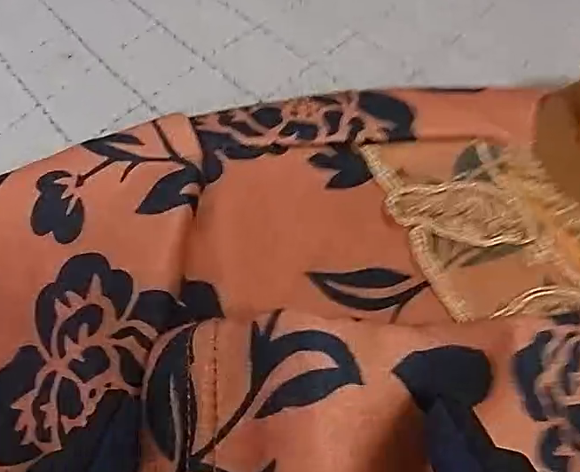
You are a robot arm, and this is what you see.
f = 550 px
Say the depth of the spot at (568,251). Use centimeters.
17.2 cm.

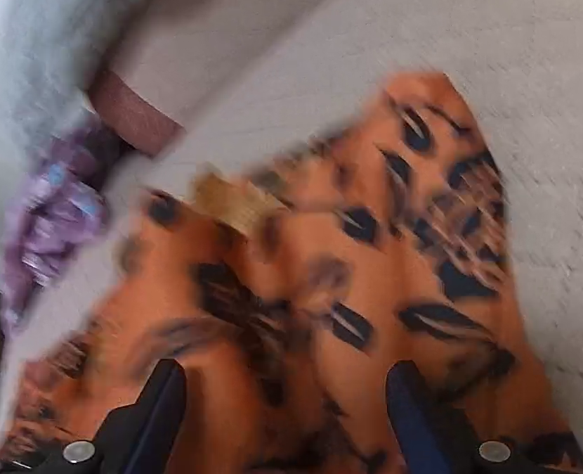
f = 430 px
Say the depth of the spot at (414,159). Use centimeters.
17.2 cm.

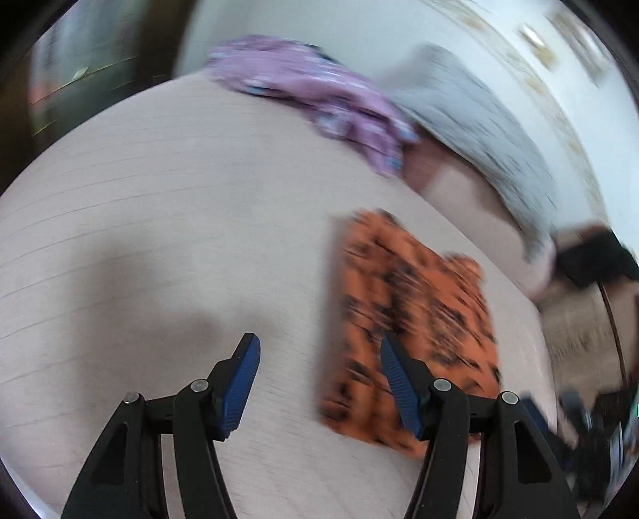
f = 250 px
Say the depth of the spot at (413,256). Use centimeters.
25.5 cm.

